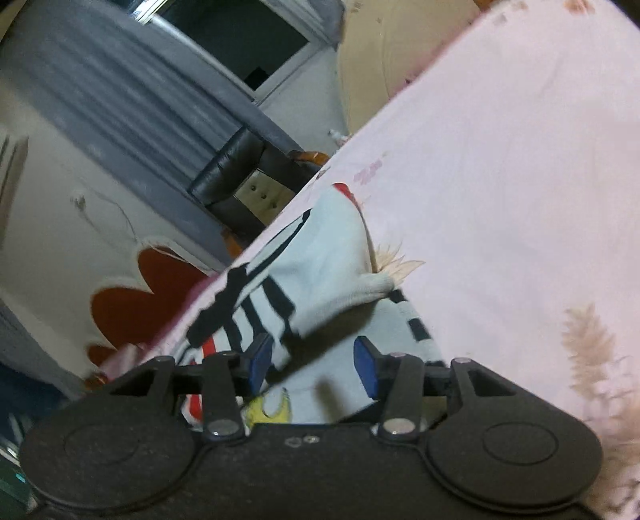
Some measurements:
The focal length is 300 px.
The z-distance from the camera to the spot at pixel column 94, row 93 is 1.03 metres.
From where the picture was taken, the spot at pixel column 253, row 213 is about 1.33 metres away.
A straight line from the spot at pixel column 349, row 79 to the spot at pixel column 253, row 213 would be 0.88 metres long.
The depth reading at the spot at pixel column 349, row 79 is 1.33 metres.
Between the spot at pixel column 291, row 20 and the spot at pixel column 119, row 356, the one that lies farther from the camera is the spot at pixel column 119, row 356.
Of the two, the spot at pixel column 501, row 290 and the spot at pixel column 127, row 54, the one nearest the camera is the spot at pixel column 501, row 290.
